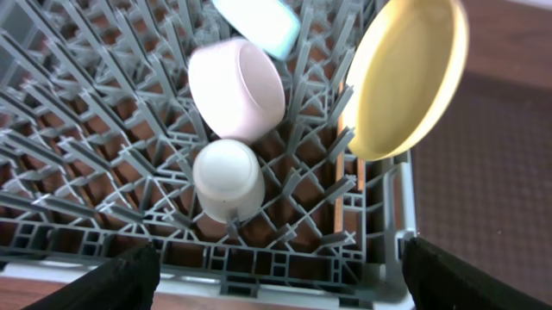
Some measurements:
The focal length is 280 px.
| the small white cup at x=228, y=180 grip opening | 5.7cm. |
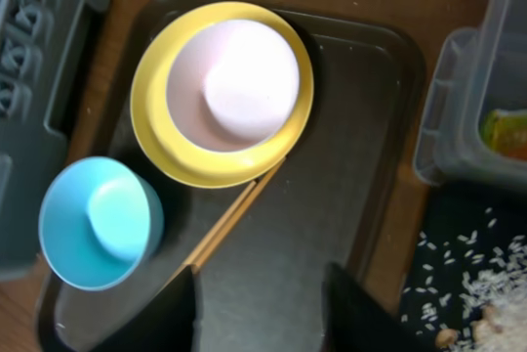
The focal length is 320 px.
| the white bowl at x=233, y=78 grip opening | 11.9cm. |
